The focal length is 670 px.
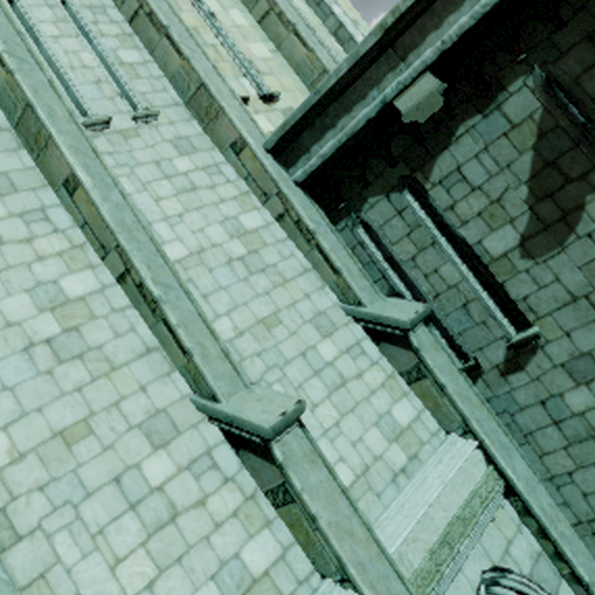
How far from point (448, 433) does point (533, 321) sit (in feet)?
6.01

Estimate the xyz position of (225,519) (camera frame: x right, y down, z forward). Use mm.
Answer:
(-740, 2111, 6585)

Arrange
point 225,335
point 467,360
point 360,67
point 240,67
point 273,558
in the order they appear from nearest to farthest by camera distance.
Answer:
point 273,558 < point 225,335 < point 360,67 < point 467,360 < point 240,67

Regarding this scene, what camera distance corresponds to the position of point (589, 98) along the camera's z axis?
7.87 metres

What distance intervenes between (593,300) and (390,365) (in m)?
2.56

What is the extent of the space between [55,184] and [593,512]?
25.4 ft

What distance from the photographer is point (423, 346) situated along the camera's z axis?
939cm

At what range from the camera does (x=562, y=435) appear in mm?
9239

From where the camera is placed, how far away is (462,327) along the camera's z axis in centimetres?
953

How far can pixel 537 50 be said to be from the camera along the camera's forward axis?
797cm

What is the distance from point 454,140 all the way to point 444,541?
4.74m

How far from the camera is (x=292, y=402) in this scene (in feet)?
23.1

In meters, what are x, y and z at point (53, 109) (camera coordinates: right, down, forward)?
(-2.90, -2.25, 7.38)

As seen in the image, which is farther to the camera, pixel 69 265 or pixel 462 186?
pixel 462 186

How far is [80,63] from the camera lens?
8.95 m

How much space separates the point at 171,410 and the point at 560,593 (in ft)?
17.9

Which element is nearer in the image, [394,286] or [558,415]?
[558,415]

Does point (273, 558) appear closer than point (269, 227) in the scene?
Yes

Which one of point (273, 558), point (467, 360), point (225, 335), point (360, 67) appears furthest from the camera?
point (467, 360)

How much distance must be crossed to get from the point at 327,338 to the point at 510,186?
2.92 m

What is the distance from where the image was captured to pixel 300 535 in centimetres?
693

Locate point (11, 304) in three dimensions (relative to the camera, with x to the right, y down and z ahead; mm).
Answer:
(-2877, 70, 6307)

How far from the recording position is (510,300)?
9.07 metres
